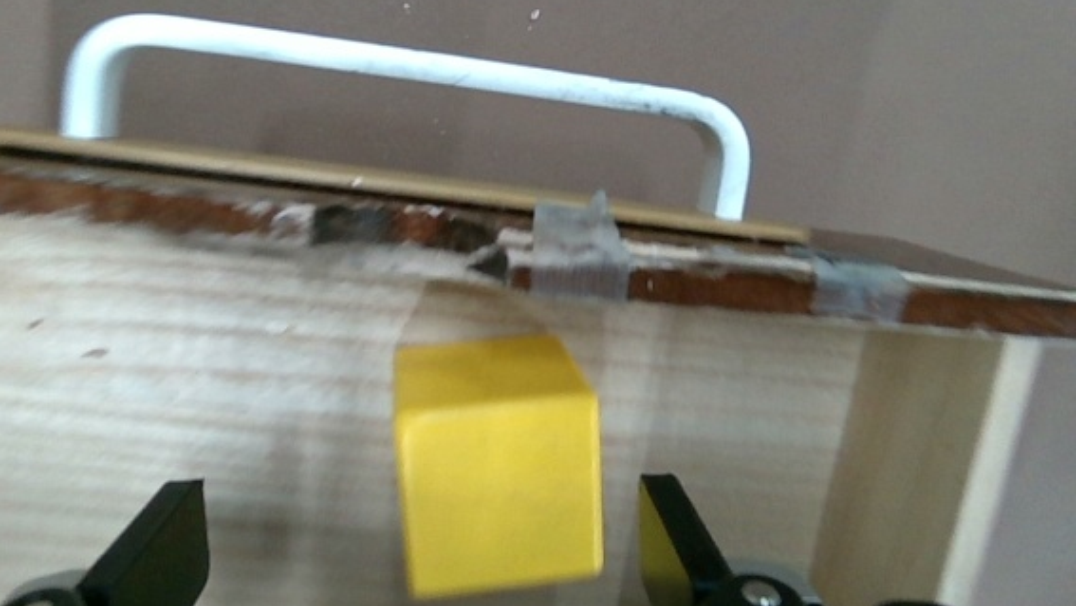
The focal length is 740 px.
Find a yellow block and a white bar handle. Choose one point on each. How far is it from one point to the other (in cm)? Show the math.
Yellow block: at (496, 418), depth ≈ 16.4 cm
White bar handle: at (95, 73), depth ≈ 16.7 cm
Gap in the image plane ≈ 12.0 cm
Depth gap = 16.7 - 16.4 = 0.3 cm
Straight-line distance = sqrt(gap in the image plane^2 + depth gap^2) = sqrt(12.0^2 + 0.3^2) = 12.0 cm
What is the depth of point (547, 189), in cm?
33.2
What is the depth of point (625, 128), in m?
0.329
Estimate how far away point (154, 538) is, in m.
0.125
